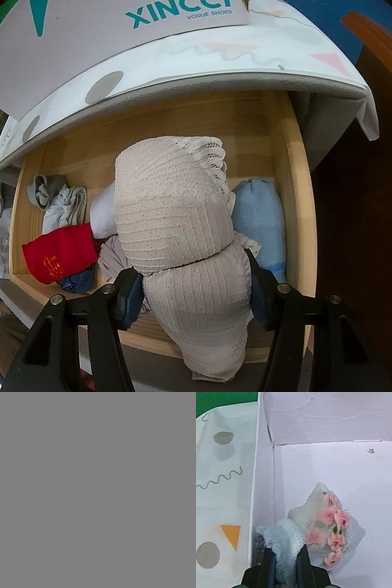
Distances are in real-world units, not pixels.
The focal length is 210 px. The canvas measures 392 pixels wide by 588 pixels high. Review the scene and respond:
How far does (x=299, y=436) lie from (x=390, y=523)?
161 millimetres

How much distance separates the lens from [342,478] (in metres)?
0.26

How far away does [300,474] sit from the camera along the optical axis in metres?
0.27

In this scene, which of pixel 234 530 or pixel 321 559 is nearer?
pixel 321 559

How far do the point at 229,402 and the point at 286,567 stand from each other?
1.165 ft

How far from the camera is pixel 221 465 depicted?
29.1 cm

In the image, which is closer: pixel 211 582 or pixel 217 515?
pixel 211 582

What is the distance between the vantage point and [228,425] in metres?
0.33

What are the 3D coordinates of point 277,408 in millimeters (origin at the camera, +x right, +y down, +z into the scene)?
(-19, -95, 233)

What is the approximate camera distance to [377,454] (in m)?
0.27

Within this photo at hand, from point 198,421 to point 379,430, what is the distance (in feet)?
1.01

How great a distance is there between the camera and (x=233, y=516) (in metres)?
0.25

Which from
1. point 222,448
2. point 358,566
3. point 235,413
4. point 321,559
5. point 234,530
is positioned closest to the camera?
point 321,559

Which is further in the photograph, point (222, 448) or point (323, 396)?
point (222, 448)

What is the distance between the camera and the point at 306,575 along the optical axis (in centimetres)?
9.1

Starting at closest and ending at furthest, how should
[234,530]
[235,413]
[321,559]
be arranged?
[321,559] → [234,530] → [235,413]

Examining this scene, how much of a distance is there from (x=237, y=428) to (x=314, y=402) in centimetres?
15.2

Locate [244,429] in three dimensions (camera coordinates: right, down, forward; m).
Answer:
(-0.080, -0.098, 0.324)

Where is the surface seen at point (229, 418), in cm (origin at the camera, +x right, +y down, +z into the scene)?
(-11.2, -12.6, 33.9)

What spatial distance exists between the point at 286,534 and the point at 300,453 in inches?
6.98

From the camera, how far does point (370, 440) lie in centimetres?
28.5

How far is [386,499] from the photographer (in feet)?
0.80

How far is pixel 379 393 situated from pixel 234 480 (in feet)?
0.72
